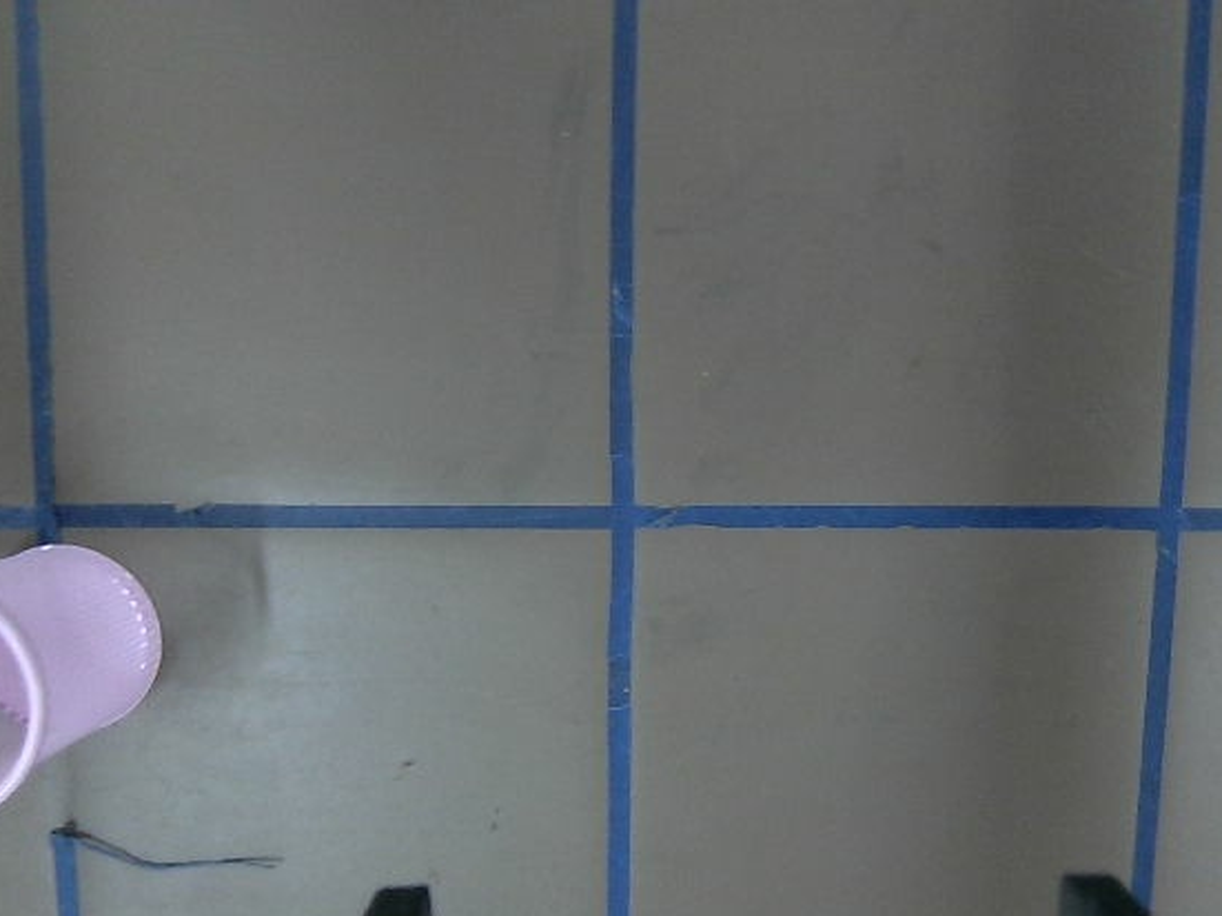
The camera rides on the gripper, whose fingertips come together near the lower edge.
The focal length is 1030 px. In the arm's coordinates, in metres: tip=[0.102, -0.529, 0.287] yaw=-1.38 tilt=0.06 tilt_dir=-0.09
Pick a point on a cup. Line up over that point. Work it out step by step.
Cup: pixel (54, 630)
Where the gripper would land: (682, 629)
Offset right in the picture ≈ -0.229 m
Offset up in the picture ≈ 0.015 m
Picture right, in the arm's axes = (cos(yaw), sin(yaw)) = (cos(-1.38), sin(-1.38)) = (0.190, -0.982)
Picture up, in the arm's axes = (-sin(yaw), cos(yaw)) = (0.982, 0.190)
Move = offset right · picture right + offset up · picture up = -0.229 · (0.190, -0.982) + 0.015 · (0.982, 0.190) = (-0.029, 0.228) m
Target = tip + move = (0.102, -0.529) + (-0.029, 0.228) = (0.073, -0.301) m
Distance to move = √((-0.029)² + 0.228²) = 0.230 m
Lined up before moving (within 0.02 m)? 0.230 ≥ 0.02, so no
